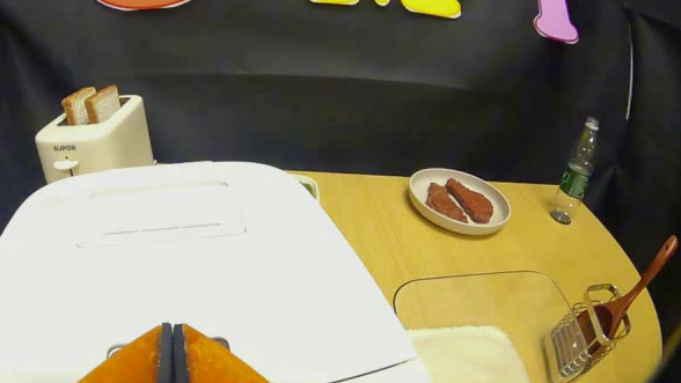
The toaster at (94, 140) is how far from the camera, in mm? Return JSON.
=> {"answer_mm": 376}
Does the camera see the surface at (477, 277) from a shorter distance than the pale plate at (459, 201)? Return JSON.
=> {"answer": true}
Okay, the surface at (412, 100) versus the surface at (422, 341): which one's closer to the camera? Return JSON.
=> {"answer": "surface at (422, 341)"}
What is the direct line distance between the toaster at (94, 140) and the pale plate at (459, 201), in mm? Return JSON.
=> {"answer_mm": 603}
